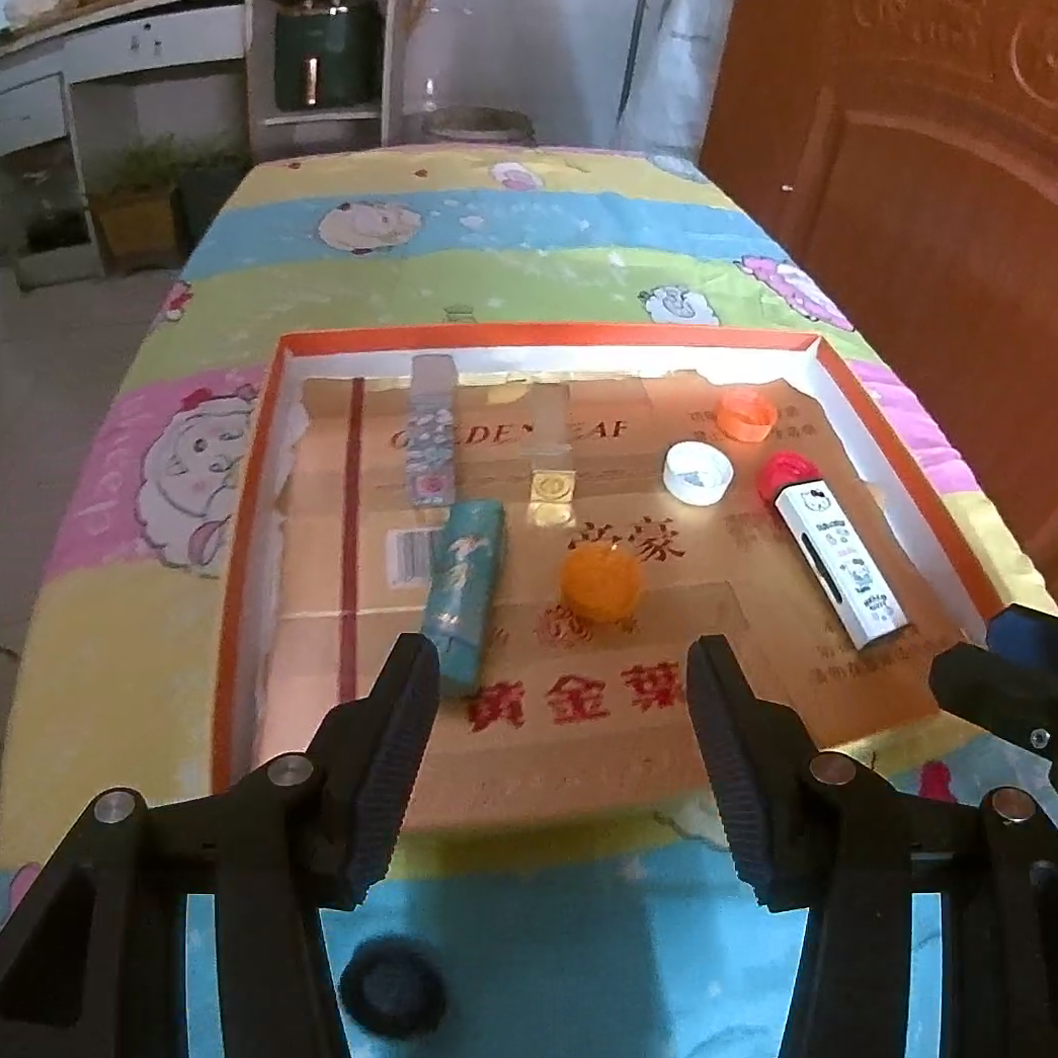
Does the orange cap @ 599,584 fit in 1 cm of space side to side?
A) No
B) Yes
A
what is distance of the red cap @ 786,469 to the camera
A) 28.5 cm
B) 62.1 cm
A
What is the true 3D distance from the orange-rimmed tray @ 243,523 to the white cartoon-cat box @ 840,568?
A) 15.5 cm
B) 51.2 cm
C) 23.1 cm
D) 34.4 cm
C
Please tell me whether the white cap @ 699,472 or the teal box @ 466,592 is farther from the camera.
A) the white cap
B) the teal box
A
